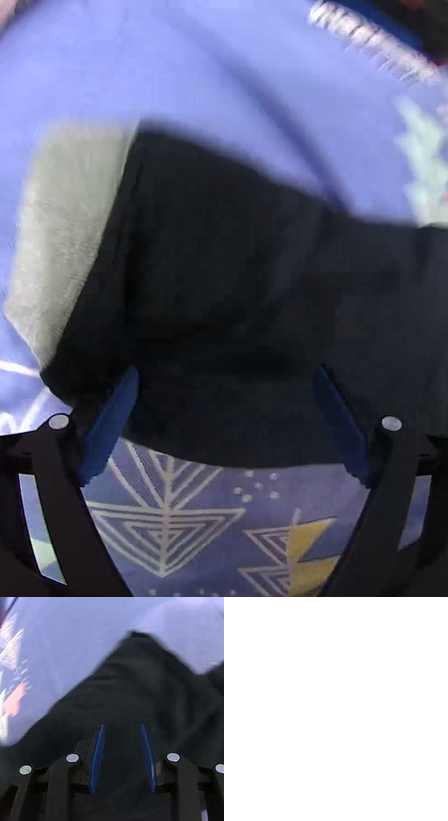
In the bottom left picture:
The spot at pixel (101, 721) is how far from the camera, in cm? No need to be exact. ~19 centimetres.
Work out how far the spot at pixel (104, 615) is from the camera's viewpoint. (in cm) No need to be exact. ~21 centimetres.
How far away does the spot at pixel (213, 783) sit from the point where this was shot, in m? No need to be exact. ~0.06 metres.
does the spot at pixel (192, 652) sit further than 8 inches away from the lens No.
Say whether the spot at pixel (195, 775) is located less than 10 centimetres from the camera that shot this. Yes.
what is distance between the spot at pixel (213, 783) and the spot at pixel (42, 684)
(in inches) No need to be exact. ~11 inches.
